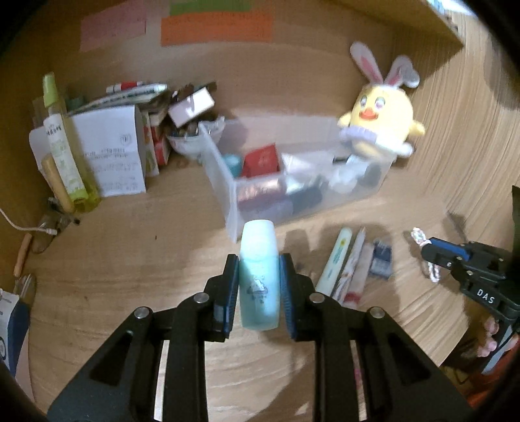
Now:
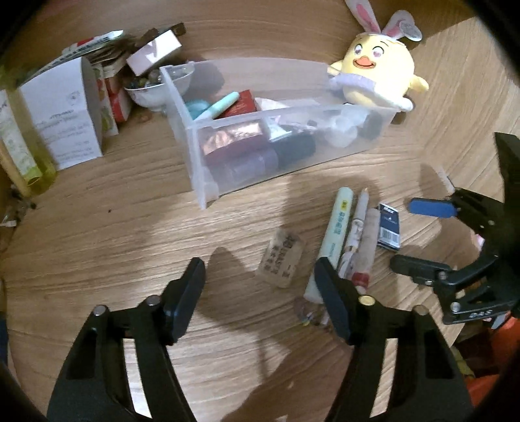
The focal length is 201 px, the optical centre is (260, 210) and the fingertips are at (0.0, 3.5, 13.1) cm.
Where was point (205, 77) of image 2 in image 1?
[234, 131]
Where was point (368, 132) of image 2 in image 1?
[368, 180]
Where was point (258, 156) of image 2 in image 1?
[278, 204]
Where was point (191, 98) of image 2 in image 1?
[224, 152]
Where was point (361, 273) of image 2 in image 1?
[353, 293]
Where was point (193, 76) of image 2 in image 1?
[224, 131]
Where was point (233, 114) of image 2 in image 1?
[260, 169]
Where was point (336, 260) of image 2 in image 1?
[333, 283]
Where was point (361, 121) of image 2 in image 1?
[362, 171]
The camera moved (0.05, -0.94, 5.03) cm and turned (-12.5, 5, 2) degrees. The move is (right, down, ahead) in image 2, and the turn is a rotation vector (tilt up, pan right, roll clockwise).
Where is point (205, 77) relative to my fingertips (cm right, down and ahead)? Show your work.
In image 1: (234, 131)
Lens distortion: too large to triangulate
Estimated depth ~ 20.2 cm
Right of the camera ~ -6.8 cm
Down from the camera ~ -16.7 cm
Offset = (right, down, depth) - fingertips = (-6.8, -16.7, 20.2) - (0.0, 3.5, 13.1) = (-6.8, -20.2, 7.1) cm
Between the fingers? no
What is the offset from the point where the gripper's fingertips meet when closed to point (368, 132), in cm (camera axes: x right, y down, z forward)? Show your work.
In image 1: (368, 180)
Lens distortion: too large to triangulate
Estimated depth ~ 20.2 cm
Right of the camera ~ 13.0 cm
Down from the camera ~ -9.4 cm
Offset = (right, down, depth) - fingertips = (13.0, -9.4, 20.2) - (0.0, 3.5, 13.1) = (13.0, -12.9, 7.1) cm
Between the fingers? no
